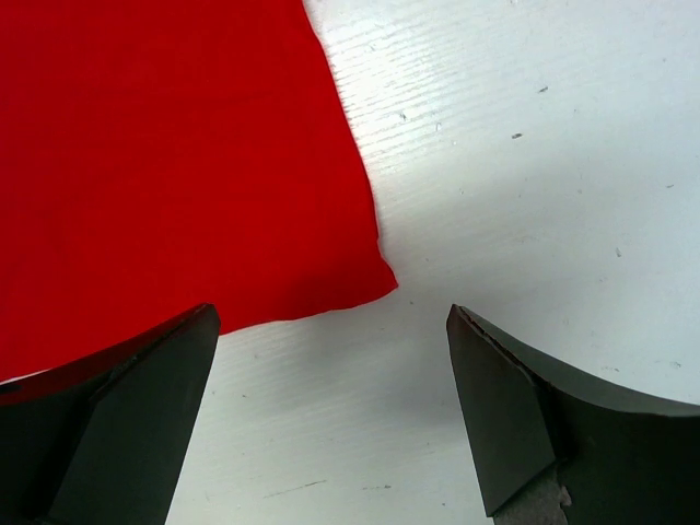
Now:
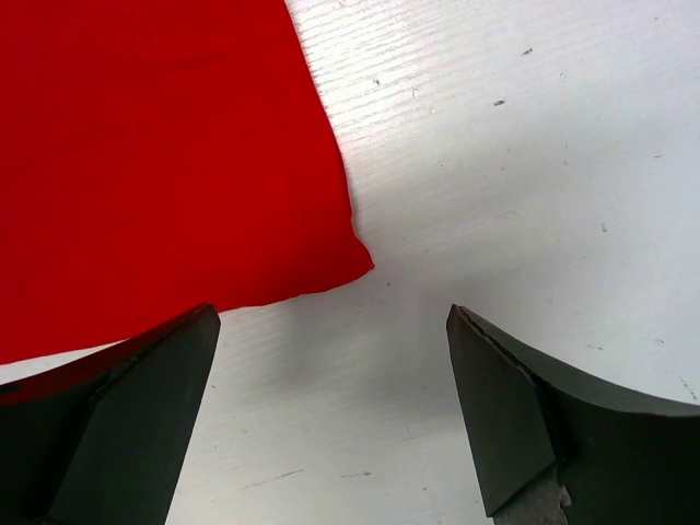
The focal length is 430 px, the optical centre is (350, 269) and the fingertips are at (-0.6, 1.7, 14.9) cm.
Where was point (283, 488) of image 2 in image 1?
[305, 498]
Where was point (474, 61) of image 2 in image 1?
[493, 98]
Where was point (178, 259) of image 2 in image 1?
[214, 276]
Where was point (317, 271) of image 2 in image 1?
[344, 289]
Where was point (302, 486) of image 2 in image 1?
[323, 497]
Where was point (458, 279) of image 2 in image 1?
[478, 298]
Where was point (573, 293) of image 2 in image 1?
[589, 315]
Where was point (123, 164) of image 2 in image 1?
[169, 188]
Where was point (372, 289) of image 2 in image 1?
[396, 307]
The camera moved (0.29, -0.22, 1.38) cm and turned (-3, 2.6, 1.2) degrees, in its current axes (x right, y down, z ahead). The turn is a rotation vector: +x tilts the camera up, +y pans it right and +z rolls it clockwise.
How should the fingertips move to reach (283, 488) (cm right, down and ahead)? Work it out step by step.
Same point in image 1: (305, 498)
Lens distortion: small
Without the rotation = (305, 498) rotated by (3, -2.6, -1.2) degrees = (291, 472)
Disparity in y = 472 - 488 = -16 px
Pixels from centre = 472 - 269 = 203 px
Depth = (focal length * move down - pixels from centre * move ahead) / disparity = (430 * (-0.22) - 203 * 1.38) / (-16) = (-94.6 - 280.14) / (-16) = -374.74 / (-16) = 23.4 cm
Right of the camera: about -3.7 cm
Down from the camera: about 12.1 cm
Offset = (right, down, depth) - fingertips = (-3.7, 12.1, 23.4) - (-0.6, 1.7, 14.9) = (-3.1, 10.4, 8.5) cm
Between the fingers? no
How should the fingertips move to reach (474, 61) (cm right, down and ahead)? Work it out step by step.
Same point in image 1: (493, 98)
Lens distortion: small
Without the rotation = (493, 98) rotated by (3, -2.6, -1.2) degrees = (471, 71)
Disparity in y = 71 - 61 = 10 px
Pixels from centre = 71 - 269 = -198 px
Depth = (focal length * move down - pixels from centre * move ahead) / disparity = (430 * (-0.22) - (-198) * 1.38) / 10 = (-94.6 - (-273.24)) / 10 = 178.64 / 10 = 17.9 cm
Right of the camera = (x - centre x) * depth / focal length = (474 - 350) * 17.9 / 430 = 5.2 cm
Down from the camera = (y - centre y) * depth / focal length = (61 - 269) * 17.9 / 430 = -8.7 cm
Offset = (right, down, depth) - fingertips = (5.2, -8.7, 17.9) - (-0.6, 1.7, 14.9) = (5.8, -10.4, 3.0) cm
Between the fingers? no
